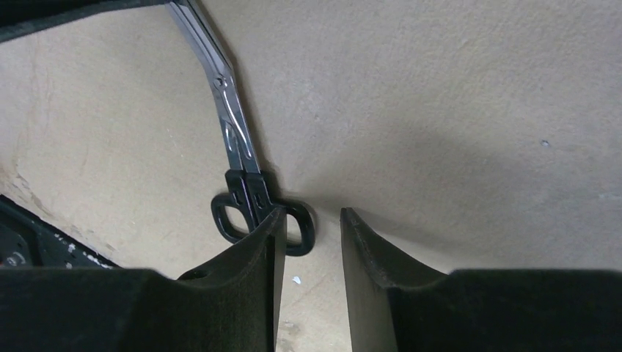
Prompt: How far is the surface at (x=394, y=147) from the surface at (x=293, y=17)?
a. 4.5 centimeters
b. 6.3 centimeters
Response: b

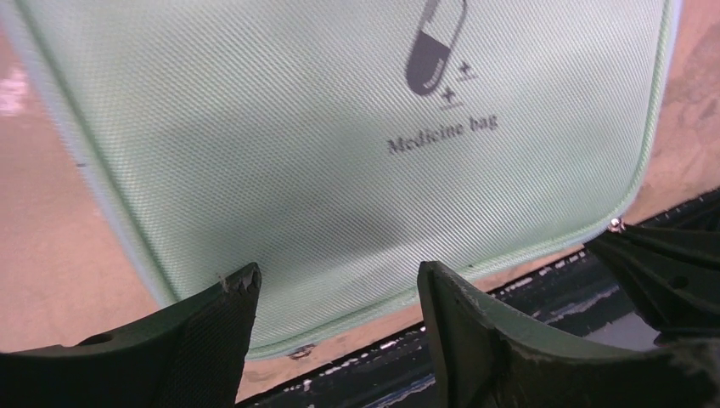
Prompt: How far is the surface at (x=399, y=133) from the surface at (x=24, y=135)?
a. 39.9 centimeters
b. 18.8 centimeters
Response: b

